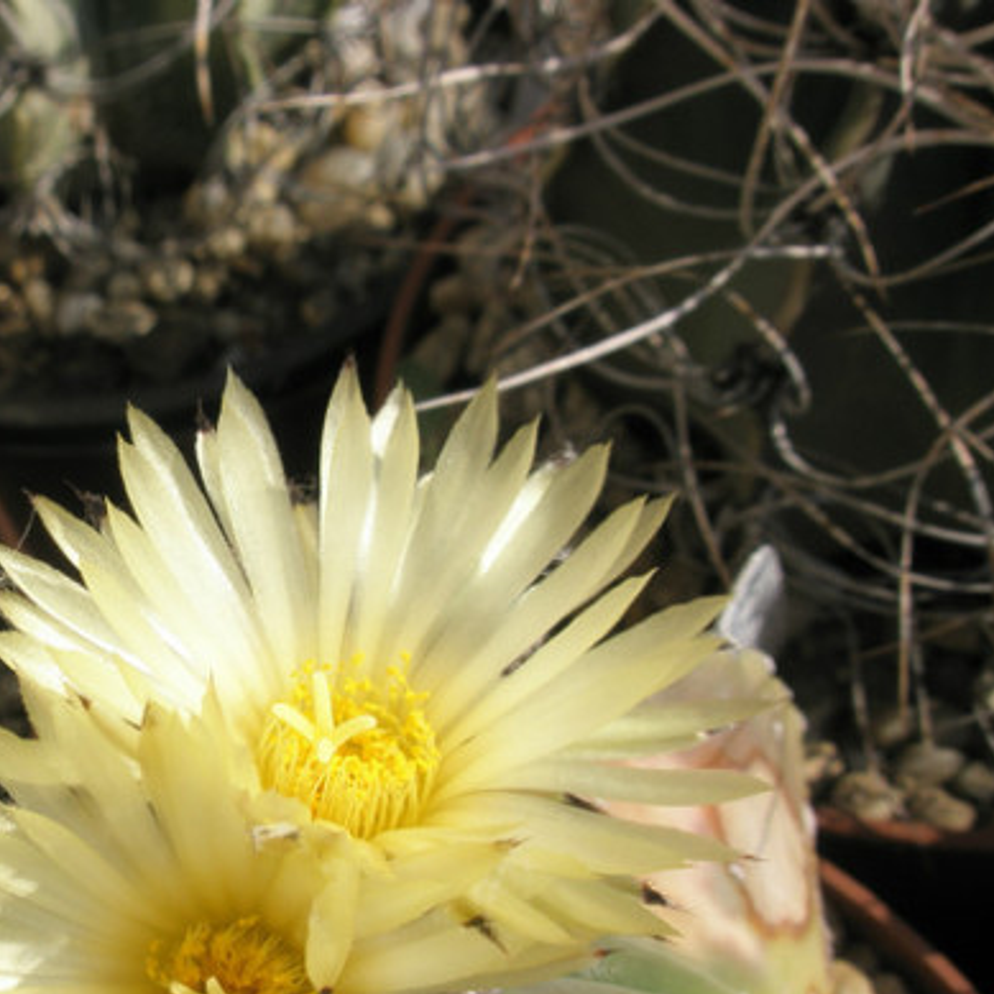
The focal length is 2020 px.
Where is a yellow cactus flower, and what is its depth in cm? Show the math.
Location: (392, 652)
Endpoints: (39, 504), (729, 795)
Apparent size = sqrt((729 - 39)^2 + (795 - 504)^2) = 749 px
Physical size: about 6.7 cm
Depth = focal length * physical size / apparent size = 2020 * 6.7 / 749 = 18.1 cm
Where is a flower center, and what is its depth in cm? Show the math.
Location: (351, 747)
Endpoints: (269, 714), (428, 783)
Apparent size = sqrt((428 - 269)^2 + (783 - 714)^2) = 173 px
Physical size: about 1.6 cm
Depth = focal length * physical size / apparent size = 2020 * 1.6 / 173 = 18.7 cm
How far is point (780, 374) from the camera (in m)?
0.283
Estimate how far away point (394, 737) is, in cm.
18.9
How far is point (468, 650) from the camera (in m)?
0.185
